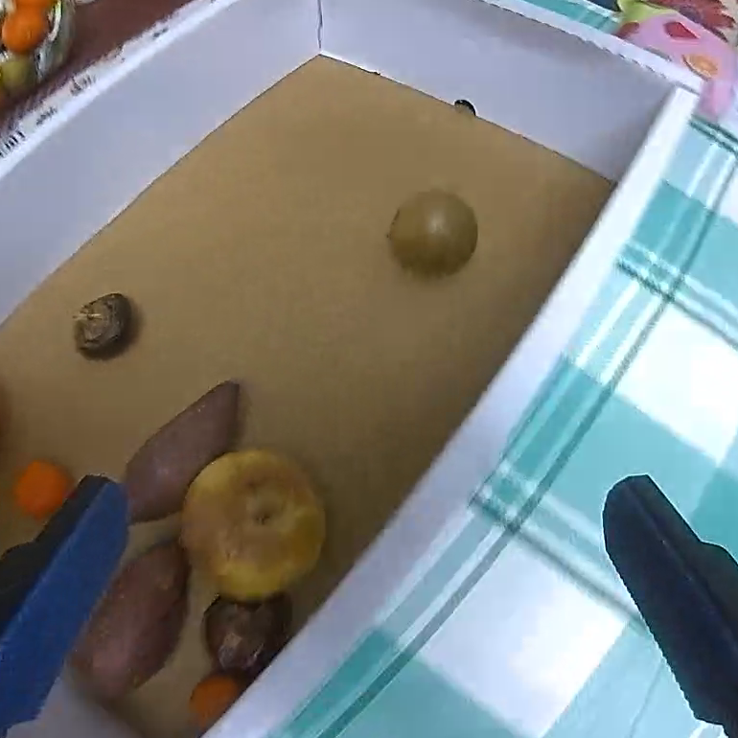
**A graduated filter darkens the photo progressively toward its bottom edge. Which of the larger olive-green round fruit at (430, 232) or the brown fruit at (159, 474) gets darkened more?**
The brown fruit

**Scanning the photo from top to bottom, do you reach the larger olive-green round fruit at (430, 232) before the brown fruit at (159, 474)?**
Yes

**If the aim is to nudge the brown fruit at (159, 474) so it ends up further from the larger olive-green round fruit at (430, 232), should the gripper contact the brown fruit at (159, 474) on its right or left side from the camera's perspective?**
Right

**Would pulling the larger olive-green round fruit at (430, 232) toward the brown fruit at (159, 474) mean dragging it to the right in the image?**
No

